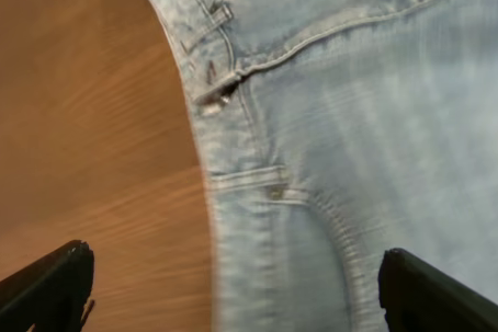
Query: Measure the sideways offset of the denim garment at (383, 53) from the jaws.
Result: From here, 10.6 cm right.
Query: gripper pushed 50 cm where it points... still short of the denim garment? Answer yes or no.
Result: no
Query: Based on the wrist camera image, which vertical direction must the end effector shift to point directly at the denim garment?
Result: Shift up, then it points at the denim garment.
